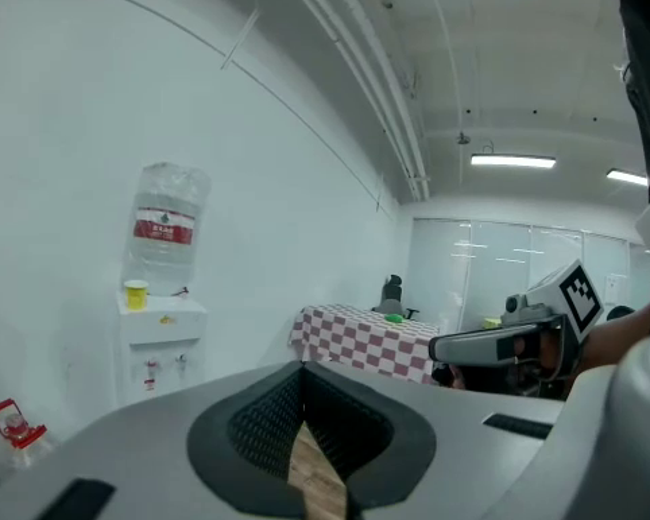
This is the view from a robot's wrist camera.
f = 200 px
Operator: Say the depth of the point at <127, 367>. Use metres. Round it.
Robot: Around 0.39 m.
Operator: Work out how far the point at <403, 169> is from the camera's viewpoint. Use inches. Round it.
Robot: Close to 111 in.
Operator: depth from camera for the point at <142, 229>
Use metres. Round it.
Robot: Depth: 0.48 m.
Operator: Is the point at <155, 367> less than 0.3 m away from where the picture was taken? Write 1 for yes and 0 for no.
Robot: 0
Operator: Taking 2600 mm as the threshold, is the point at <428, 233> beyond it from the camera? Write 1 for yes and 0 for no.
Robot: 1
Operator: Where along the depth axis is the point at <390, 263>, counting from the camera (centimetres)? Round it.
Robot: Looks like 371 cm.
